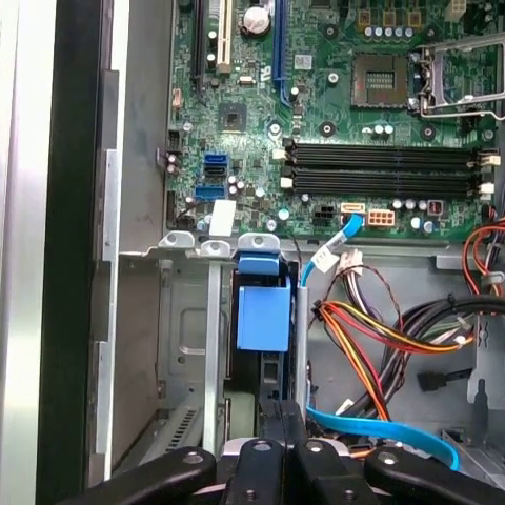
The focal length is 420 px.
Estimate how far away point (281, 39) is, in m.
0.310
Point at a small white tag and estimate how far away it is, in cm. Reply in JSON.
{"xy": [224, 207], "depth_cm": 26.1}
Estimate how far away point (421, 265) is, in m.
0.321
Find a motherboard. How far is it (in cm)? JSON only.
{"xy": [305, 120], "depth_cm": 31.7}
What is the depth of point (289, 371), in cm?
18.4
